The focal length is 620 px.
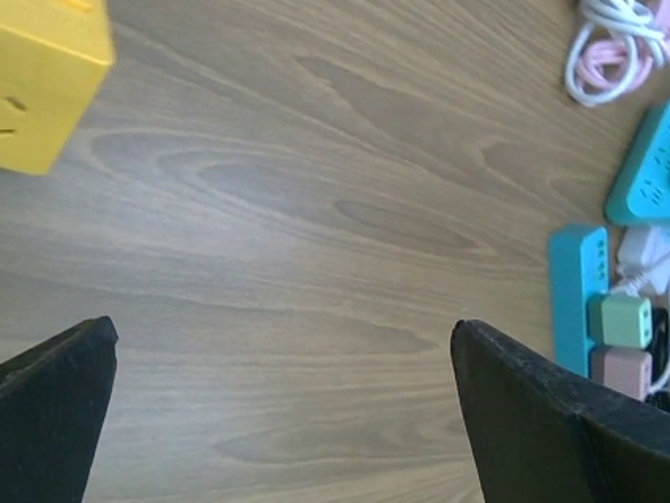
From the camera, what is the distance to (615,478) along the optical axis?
74 millimetres

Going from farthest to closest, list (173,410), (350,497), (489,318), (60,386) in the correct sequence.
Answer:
(489,318)
(350,497)
(173,410)
(60,386)

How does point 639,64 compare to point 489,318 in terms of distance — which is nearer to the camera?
point 489,318

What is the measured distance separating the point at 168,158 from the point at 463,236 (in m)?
0.25

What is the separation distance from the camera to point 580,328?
56.4 centimetres

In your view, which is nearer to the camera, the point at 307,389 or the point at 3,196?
the point at 3,196

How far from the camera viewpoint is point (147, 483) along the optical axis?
31.1 cm

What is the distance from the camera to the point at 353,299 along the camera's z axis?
39.8cm

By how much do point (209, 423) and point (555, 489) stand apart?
268 millimetres

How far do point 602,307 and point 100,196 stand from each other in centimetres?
44.0

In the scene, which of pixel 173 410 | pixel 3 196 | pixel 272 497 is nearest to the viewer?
pixel 3 196

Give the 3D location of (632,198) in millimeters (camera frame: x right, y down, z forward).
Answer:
(286, -51, 606)

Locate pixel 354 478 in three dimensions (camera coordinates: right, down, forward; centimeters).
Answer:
(1.3, 15.5, 41.9)

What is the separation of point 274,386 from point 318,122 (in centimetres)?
15.6

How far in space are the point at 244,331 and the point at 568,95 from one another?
0.38 metres

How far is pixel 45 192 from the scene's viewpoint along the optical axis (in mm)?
261

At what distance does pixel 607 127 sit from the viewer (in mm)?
613

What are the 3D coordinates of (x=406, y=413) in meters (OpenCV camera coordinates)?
(0.052, 0.118, 0.450)

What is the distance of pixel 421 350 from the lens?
1.485 ft

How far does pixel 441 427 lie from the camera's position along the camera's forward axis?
0.48 metres

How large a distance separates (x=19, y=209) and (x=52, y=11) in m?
0.10

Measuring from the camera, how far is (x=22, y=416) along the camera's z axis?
0.10m

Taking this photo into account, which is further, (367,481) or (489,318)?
(489,318)
